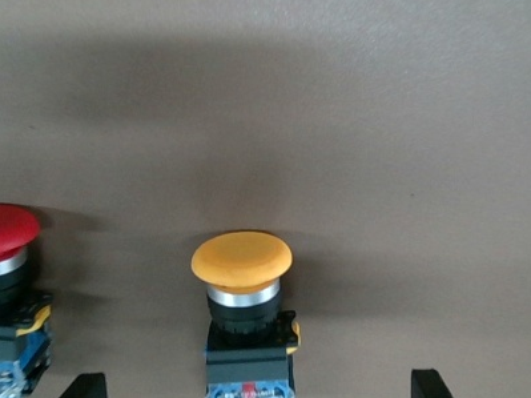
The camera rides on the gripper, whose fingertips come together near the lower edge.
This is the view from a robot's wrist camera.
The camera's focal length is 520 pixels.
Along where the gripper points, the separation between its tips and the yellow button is 4 cm.
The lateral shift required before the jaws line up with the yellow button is 1 cm to the left.
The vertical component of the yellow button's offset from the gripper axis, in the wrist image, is 3 cm up.
